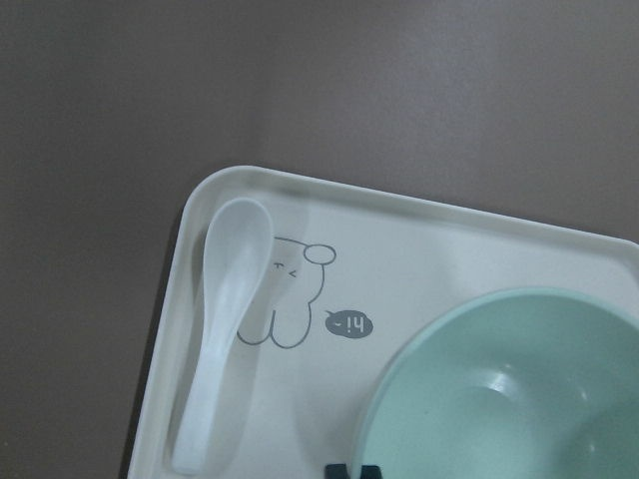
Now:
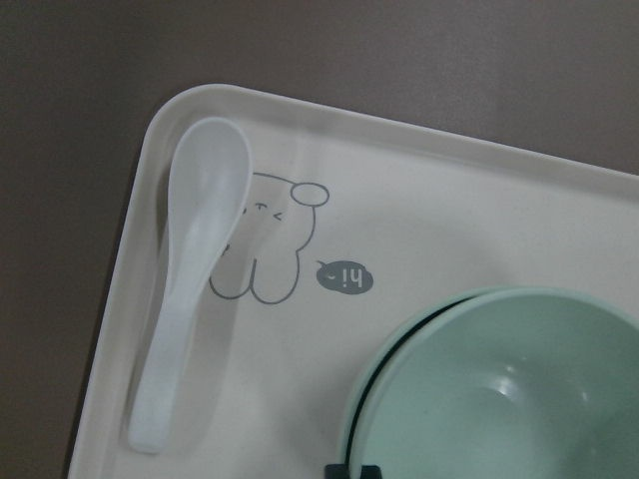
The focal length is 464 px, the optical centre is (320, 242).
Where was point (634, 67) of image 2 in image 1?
[598, 135]
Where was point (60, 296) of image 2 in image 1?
[115, 345]
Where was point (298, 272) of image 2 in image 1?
[309, 321]
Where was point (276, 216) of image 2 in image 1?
[291, 273]
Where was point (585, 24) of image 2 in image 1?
[556, 99]
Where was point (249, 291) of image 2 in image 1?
[269, 338]
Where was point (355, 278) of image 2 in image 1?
[358, 325]
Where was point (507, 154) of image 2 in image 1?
[486, 217]
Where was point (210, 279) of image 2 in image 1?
[238, 331]
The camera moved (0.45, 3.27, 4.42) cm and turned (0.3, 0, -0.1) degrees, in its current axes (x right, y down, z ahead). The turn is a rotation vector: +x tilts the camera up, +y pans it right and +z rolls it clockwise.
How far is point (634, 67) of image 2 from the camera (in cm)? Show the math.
Match in image 1: (598, 135)
Lens distortion: small
Without the rotation = (598, 135) rotated by (-0.3, 0, 0.1) degrees = (598, 138)
Disparity in y = 138 - 67 = 71 px
Pixels from centre = 138 - 242 = -104 px
Depth = (focal length * move down - pixels from centre * move ahead) / disparity = (464 * 3.27 - (-104) * 4.42) / 71 = (1517.28 - (-459.68)) / 71 = 1976.96 / 71 = 27.8 cm
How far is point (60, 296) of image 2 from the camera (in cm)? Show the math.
Match in image 1: (115, 345)
Lens distortion: small
Without the rotation = (115, 345) rotated by (-0.3, 0, 0.1) degrees = (115, 347)
Disparity in x = 115 - 60 = 55 px
Pixels from centre = 115 - 320 = -205 px
Depth = (focal length * move right - pixels from centre * move ahead) / disparity = (464 * 0.45 - (-205) * 4.42) / 55 = (208.8 - (-906.1)) / 55 = 1114.9 / 55 = 20.3 cm
